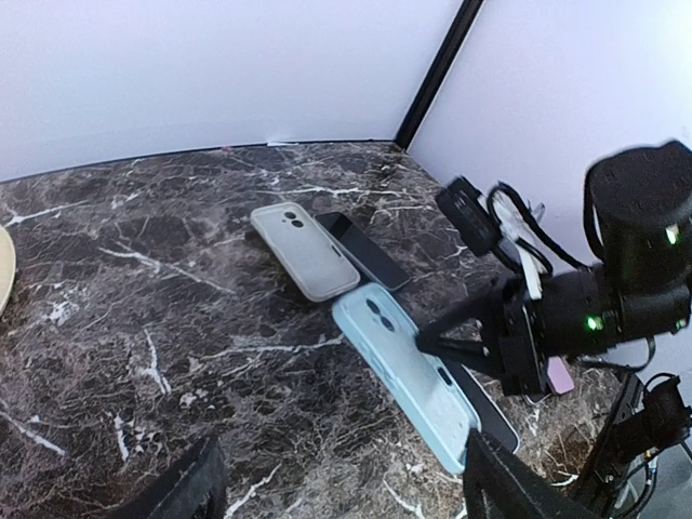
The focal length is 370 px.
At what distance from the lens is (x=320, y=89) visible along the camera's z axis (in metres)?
0.634

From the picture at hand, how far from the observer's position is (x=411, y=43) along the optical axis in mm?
667

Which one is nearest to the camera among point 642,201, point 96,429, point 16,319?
point 642,201

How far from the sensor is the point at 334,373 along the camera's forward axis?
1.198 feet

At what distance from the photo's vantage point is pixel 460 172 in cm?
79.3

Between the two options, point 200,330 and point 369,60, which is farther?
point 369,60

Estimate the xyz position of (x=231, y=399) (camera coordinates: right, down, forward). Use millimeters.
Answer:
(-94, 124, 309)

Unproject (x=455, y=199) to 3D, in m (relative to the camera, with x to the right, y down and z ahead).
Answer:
(0.077, -0.040, 0.231)

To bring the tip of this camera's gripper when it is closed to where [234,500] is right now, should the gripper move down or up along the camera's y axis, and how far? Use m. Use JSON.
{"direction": "down", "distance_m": 0.137}

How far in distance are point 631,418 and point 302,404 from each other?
1.603ft

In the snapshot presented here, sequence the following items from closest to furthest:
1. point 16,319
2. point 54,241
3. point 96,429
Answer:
point 96,429, point 16,319, point 54,241

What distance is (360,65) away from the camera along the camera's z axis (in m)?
0.643

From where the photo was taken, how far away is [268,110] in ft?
1.992

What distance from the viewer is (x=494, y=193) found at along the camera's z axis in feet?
0.726

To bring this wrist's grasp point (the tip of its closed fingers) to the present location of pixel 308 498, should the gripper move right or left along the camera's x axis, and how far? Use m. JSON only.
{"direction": "left", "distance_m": 0.026}

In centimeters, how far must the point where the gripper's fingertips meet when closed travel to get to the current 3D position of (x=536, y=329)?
17.1

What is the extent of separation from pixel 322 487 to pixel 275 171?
45.8cm

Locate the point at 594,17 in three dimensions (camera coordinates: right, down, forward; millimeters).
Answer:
(470, -444, 461)

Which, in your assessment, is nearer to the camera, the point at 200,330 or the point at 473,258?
the point at 200,330

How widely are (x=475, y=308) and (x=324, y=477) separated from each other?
0.193 m

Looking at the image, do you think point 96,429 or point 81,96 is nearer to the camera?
point 96,429

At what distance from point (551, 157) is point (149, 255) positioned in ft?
2.279

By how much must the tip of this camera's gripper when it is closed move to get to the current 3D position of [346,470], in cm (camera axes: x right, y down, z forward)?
(0.6, 13.3, 20.4)

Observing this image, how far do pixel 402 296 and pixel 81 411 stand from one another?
39.0 centimetres

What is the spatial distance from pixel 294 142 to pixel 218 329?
0.462 metres

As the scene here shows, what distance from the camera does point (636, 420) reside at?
0.386 m

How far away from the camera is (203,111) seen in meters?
0.533
